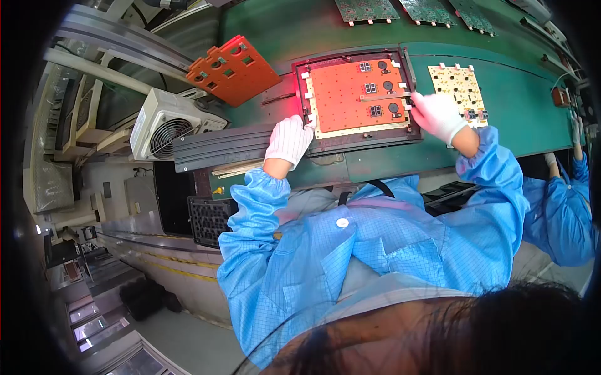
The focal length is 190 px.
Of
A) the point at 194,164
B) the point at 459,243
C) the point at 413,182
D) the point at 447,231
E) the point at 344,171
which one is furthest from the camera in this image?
the point at 413,182

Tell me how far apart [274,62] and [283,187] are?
1.240 ft

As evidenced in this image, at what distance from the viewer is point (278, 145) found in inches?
13.90

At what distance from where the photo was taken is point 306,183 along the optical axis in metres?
0.470

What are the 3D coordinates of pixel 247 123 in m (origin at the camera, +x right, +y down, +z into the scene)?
(-0.173, -0.162, 0.497)

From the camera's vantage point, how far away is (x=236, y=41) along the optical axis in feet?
0.910

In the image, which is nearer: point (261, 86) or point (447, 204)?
point (261, 86)

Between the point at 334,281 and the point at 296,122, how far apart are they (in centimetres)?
28.3

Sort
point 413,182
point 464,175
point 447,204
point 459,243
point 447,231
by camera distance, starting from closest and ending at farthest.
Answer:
1. point 459,243
2. point 447,231
3. point 464,175
4. point 413,182
5. point 447,204

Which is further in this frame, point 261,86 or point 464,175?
point 261,86

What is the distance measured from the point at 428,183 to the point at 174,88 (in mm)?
1362

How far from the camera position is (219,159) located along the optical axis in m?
0.378

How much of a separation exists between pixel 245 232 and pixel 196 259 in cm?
203.7

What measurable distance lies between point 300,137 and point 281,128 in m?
0.040

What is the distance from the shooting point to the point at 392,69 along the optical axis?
35.1 cm

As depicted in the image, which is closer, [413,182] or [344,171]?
[344,171]

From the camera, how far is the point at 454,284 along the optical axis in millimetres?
152

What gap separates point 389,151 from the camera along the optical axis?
410 mm

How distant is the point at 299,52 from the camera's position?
0.451m

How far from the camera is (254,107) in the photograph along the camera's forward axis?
1.623 feet

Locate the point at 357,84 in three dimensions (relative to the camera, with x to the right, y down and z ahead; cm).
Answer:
(10.2, -21.3, 37.3)

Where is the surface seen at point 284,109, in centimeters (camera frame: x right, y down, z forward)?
(-6.6, -18.6, 46.6)

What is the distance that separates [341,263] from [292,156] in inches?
8.23
